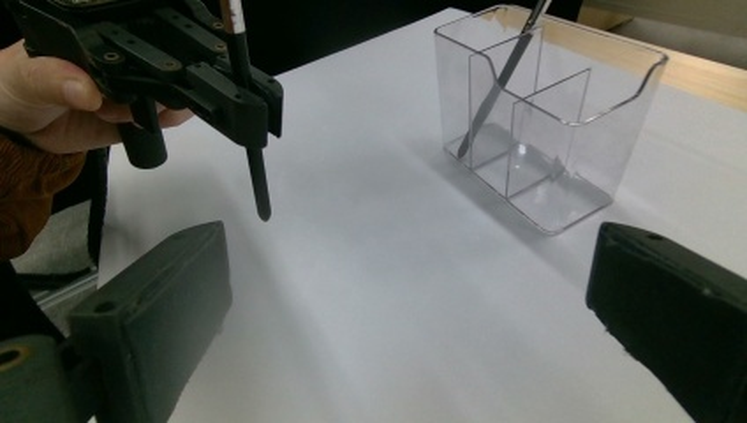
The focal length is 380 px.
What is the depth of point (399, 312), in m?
0.229
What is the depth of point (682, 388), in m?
0.066
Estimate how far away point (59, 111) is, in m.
0.214
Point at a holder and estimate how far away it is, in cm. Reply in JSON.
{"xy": [548, 115], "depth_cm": 19.8}
